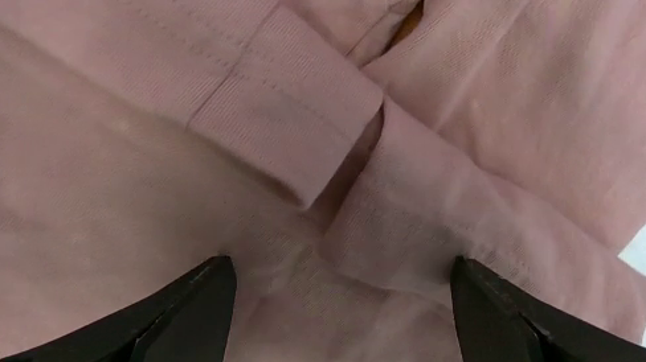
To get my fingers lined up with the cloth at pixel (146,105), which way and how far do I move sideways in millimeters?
46 left
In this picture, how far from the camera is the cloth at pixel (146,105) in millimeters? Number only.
124
